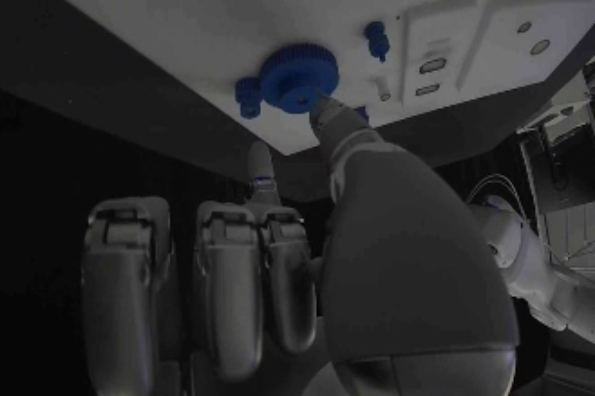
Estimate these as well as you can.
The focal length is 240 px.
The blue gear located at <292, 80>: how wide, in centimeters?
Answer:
5.5 centimeters
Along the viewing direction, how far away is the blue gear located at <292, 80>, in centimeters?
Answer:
16.5 centimeters
